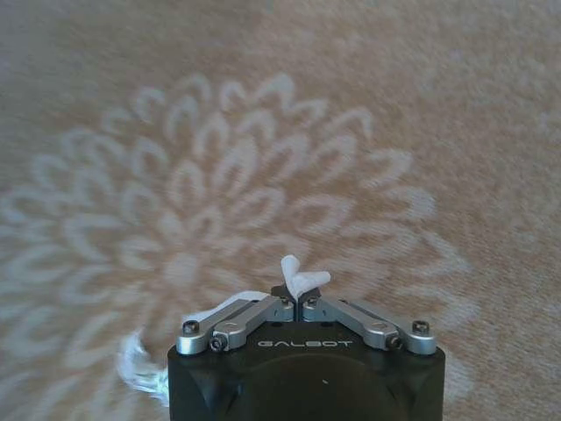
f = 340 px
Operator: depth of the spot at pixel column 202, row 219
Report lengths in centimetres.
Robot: Approx. 31.3 centimetres
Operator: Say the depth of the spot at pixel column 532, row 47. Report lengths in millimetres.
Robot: Approx. 350 millimetres
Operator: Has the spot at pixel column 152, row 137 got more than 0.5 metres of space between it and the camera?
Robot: No
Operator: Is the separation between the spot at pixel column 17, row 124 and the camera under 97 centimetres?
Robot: Yes
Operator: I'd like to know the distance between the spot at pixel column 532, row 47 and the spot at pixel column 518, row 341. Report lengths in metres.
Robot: Approx. 0.298 metres
